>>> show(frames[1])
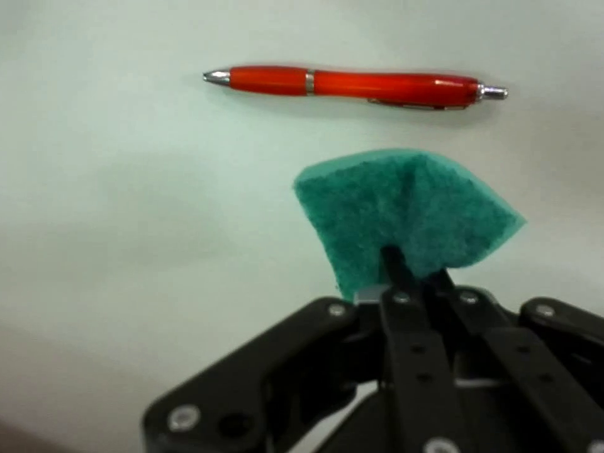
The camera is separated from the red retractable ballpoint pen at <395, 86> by 0.199 metres.
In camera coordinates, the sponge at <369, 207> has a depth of 0.155 metres.
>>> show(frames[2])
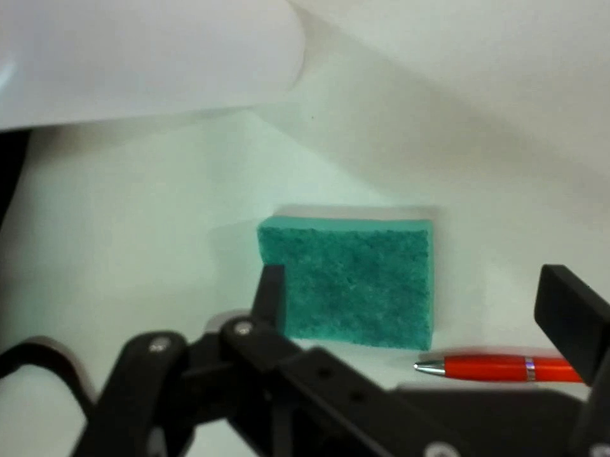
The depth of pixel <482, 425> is 0.085 metres.
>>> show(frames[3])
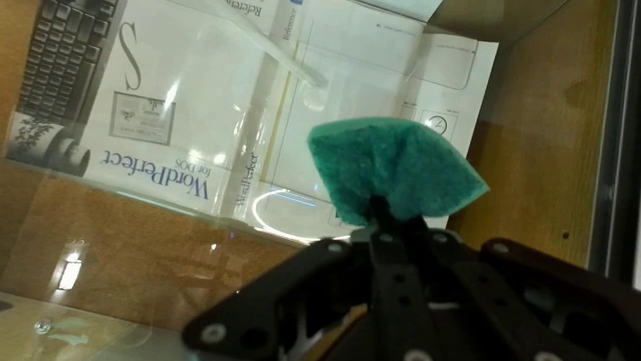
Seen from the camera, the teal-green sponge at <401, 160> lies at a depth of 0.153 metres.
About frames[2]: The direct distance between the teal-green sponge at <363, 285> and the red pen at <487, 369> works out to 0.071 metres.
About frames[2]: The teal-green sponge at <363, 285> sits 0.217 metres from the camera.
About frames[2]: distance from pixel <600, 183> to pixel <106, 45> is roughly 0.191 metres
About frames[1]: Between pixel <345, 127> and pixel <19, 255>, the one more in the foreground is pixel <345, 127>.
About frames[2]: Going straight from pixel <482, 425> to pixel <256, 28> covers 0.142 metres.
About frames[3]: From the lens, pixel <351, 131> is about 0.152 metres away.
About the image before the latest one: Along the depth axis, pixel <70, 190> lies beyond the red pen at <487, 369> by 0.054 metres.
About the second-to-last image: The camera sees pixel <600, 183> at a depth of 0.192 metres.
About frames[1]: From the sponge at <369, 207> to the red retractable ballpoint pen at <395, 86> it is 0.073 metres.
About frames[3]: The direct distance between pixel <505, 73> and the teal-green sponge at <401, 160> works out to 0.273 metres.
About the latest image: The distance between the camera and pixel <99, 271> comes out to 0.358 metres.
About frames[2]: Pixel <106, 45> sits 0.099 metres from the camera.
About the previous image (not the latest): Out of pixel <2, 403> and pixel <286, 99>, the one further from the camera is pixel <2, 403>.
